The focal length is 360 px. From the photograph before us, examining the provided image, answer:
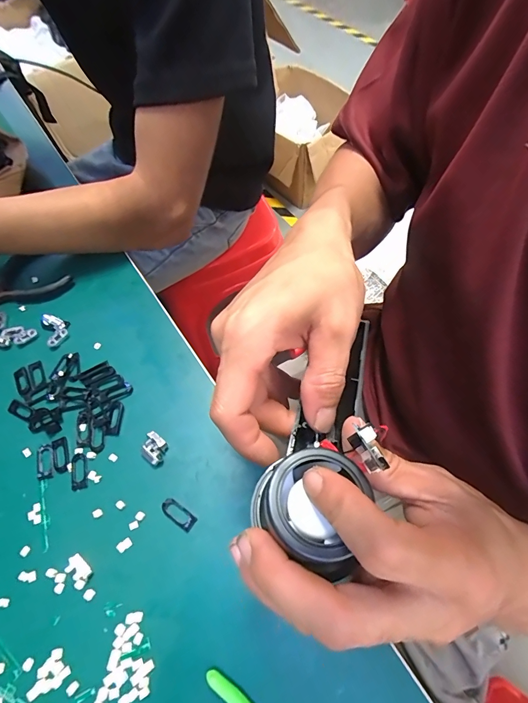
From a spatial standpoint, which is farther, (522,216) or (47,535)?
(47,535)

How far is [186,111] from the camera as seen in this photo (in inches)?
13.51

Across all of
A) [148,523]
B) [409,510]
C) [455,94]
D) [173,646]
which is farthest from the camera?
[148,523]

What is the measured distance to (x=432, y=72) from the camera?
227 mm

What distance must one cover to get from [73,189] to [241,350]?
28.7cm

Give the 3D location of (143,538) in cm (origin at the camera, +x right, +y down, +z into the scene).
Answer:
(-8.8, 13.7, 26.6)

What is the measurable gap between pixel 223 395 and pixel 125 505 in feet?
0.52

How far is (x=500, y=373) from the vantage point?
0.23m

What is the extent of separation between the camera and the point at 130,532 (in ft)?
0.88

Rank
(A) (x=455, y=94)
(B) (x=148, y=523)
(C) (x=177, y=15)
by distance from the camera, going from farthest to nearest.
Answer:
(C) (x=177, y=15), (B) (x=148, y=523), (A) (x=455, y=94)

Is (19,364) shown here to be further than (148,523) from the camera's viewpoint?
Yes

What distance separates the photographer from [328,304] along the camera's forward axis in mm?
193

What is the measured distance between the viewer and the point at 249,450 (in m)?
0.19

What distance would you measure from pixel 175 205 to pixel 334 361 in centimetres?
27.5

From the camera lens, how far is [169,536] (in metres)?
0.27

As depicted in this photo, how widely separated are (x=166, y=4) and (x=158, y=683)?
496 mm

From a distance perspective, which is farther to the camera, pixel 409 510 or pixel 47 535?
pixel 47 535

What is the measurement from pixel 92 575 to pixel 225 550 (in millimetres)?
94

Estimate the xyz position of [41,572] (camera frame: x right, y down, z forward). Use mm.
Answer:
(-158, 157, 258)

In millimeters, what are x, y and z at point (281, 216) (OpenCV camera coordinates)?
(65, -510, 1370)

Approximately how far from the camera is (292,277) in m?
0.20

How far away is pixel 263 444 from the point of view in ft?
0.64

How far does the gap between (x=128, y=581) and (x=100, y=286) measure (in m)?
0.27
